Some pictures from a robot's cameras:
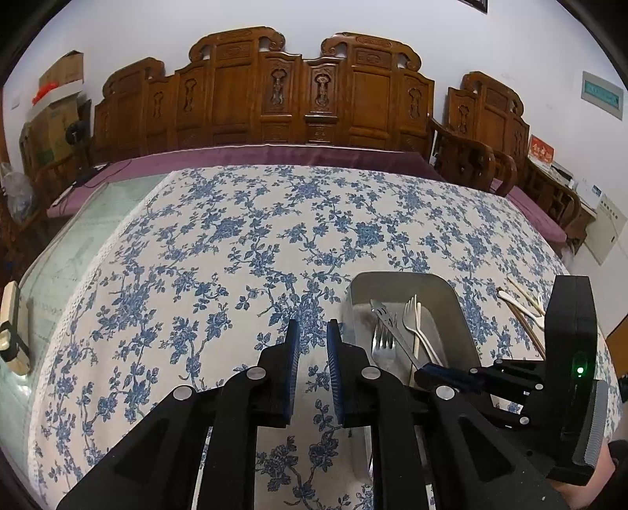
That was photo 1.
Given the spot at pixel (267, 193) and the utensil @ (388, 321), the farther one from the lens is the spot at pixel (267, 193).
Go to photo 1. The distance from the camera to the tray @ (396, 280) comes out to 25.5cm.
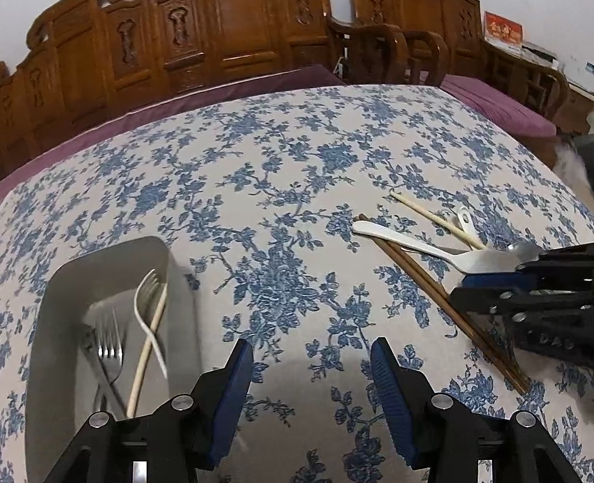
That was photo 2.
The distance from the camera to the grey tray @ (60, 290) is 18.2cm.
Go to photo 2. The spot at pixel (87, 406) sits 15.4cm from the camera.
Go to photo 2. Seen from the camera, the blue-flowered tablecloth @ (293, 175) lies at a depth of 32.3cm.
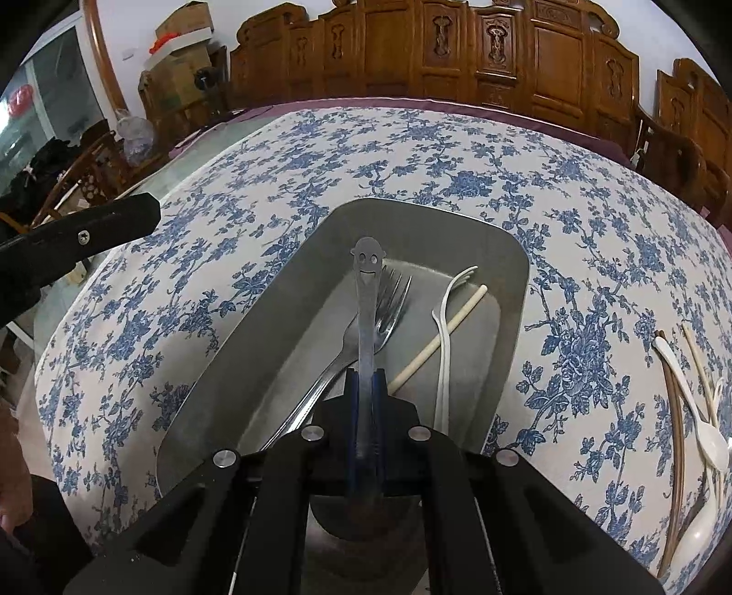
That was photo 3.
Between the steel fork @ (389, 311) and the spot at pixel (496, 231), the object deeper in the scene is the steel fork @ (389, 311).
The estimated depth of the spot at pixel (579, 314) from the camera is 16.2cm.
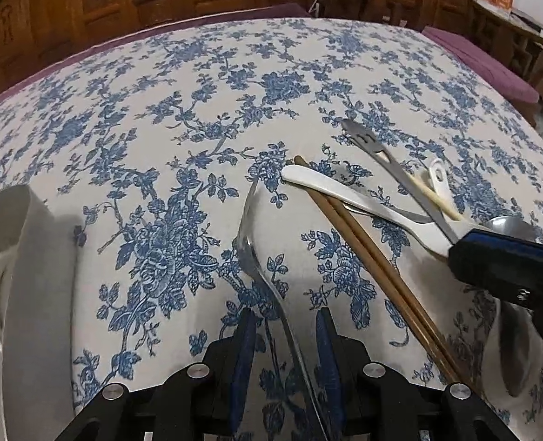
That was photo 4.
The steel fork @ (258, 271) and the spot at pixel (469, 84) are 41.0cm apart.
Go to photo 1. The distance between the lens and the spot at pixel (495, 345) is 23.9cm.
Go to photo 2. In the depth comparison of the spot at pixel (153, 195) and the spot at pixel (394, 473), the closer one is the spot at pixel (394, 473).
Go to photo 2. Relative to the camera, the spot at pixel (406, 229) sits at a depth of 25.7cm.
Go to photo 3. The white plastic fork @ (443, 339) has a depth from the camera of 15.9cm.
